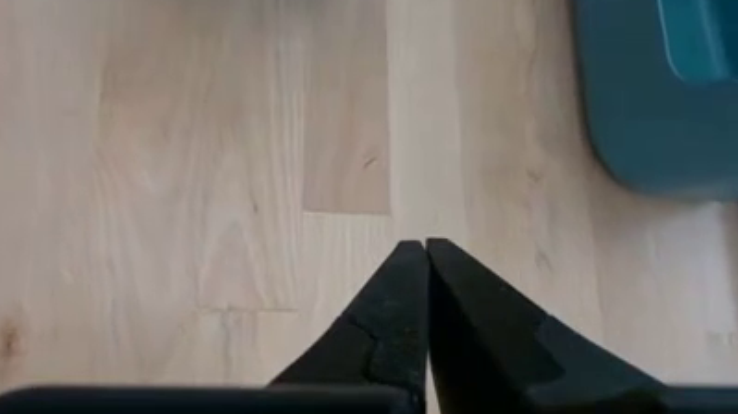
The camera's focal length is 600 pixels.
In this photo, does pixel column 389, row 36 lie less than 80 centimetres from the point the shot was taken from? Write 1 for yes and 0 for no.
1

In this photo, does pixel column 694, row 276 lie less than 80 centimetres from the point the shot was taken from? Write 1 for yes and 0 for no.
1

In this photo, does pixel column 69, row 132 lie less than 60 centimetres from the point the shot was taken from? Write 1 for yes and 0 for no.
1

